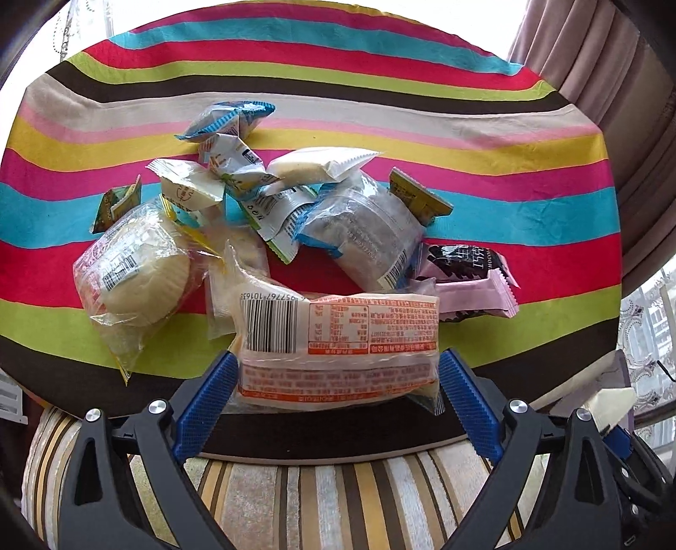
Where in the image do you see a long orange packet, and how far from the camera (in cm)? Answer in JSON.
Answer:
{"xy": [338, 339], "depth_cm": 10.5}

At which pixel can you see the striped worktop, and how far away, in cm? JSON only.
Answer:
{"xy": [338, 72], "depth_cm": 31.9}

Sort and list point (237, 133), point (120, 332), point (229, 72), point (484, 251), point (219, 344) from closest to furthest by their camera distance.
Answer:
point (120, 332) → point (219, 344) → point (484, 251) → point (237, 133) → point (229, 72)

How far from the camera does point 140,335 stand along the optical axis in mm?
119

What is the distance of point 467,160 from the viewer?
0.288 m

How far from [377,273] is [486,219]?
0.171 meters

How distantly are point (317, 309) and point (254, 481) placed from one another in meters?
0.110

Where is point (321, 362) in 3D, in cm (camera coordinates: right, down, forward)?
(-0.7, 3.3, 10.3)

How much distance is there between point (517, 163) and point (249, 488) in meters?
0.440

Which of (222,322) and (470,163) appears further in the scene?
(470,163)

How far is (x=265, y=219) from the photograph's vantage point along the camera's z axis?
0.168 m

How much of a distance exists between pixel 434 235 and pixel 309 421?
0.177 m

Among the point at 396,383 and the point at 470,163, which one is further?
the point at 470,163

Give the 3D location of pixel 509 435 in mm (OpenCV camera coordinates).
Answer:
(52, 47, 56)

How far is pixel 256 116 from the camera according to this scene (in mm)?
228

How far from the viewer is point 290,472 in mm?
119

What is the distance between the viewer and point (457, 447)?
13.7 cm

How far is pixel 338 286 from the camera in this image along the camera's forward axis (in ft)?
0.582

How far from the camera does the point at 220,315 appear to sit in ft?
0.462
